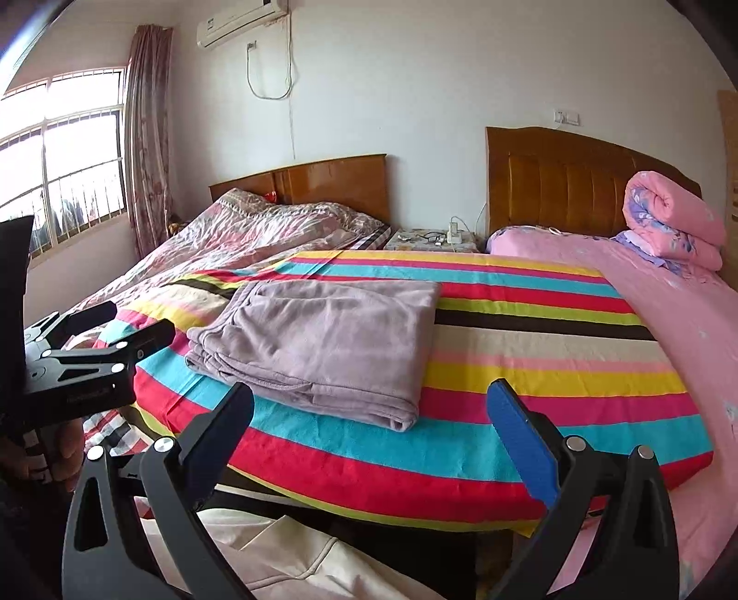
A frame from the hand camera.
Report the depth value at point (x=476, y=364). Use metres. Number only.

0.327

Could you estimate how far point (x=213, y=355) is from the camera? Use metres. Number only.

0.307

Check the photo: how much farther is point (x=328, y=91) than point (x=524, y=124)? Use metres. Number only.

0.220

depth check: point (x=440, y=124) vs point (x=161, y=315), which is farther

point (x=440, y=124)

